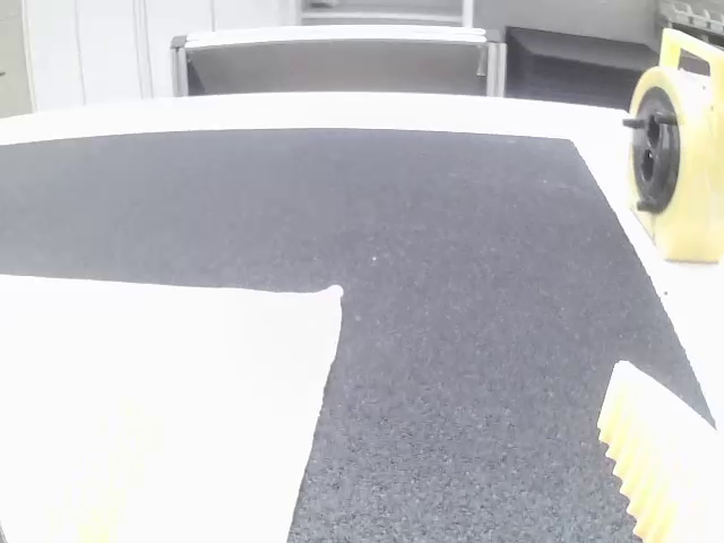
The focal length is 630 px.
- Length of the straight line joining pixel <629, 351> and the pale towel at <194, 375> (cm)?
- 31.3 cm
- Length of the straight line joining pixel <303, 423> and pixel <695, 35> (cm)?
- 418.4 cm
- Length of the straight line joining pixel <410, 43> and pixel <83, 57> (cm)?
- 338.4 cm
